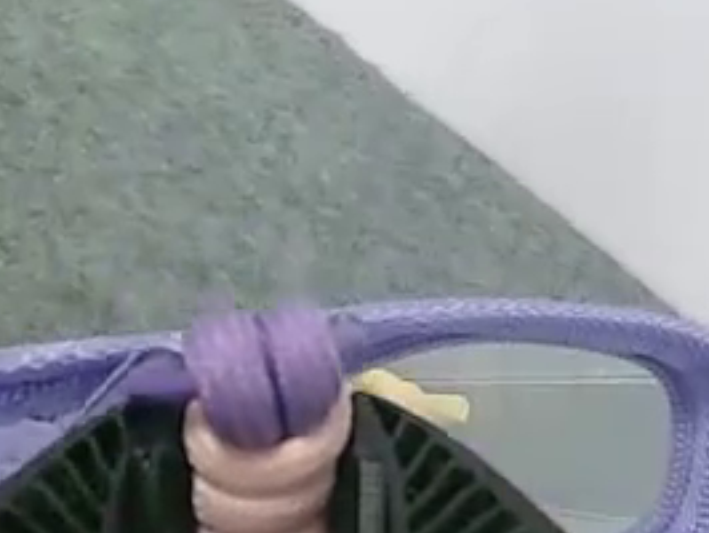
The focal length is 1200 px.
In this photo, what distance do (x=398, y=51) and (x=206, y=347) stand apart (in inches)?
17.34

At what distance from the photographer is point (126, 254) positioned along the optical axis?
402 mm

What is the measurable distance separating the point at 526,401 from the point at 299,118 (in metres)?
0.150

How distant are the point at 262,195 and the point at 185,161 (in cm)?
3.2

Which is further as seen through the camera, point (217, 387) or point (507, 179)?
point (507, 179)

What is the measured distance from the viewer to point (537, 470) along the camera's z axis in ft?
1.382

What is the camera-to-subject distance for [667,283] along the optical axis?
1.741 ft

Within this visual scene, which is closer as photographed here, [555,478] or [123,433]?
[123,433]

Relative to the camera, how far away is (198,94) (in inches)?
18.80

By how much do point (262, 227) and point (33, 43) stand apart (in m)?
0.114

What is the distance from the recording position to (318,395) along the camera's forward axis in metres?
0.121

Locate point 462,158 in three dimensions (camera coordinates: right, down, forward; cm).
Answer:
(4.8, -4.8, 53.1)

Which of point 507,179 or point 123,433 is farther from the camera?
point 507,179

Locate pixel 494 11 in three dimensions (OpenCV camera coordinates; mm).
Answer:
(61, -110, 514)

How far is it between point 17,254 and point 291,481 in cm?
28.1

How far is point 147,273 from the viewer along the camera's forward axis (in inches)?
15.80

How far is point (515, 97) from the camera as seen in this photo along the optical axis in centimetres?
52.7

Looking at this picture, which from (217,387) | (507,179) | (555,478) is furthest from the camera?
(507,179)

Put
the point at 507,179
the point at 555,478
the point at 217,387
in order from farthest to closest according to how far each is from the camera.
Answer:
1. the point at 507,179
2. the point at 555,478
3. the point at 217,387

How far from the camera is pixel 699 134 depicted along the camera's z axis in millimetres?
495

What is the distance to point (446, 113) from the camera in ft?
1.792

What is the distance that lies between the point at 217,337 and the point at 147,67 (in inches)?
14.61

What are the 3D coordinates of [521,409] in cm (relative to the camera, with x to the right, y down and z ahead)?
(6.0, 5.1, 43.8)
